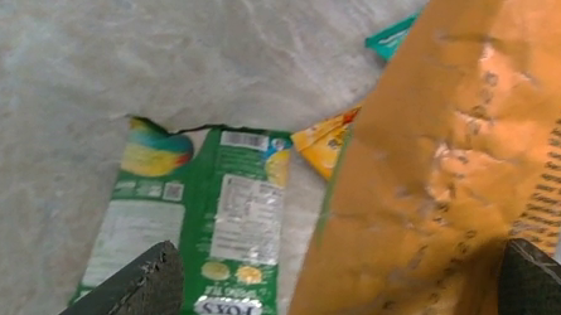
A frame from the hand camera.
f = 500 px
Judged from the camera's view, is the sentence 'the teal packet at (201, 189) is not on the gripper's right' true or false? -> true
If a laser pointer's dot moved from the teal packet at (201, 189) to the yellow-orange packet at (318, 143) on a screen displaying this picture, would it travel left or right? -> right
